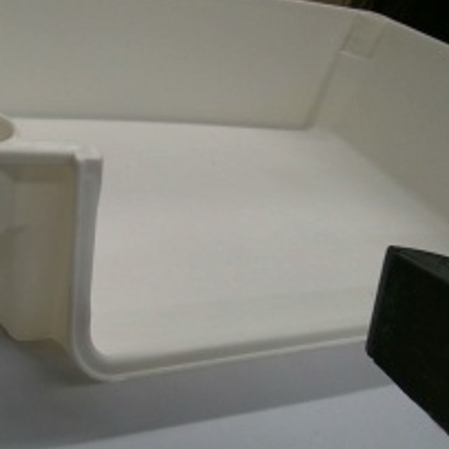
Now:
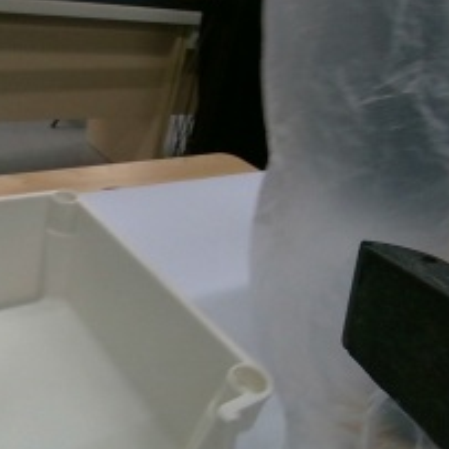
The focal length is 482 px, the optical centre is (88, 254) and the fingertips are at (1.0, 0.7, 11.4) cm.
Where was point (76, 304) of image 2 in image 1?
[352, 134]
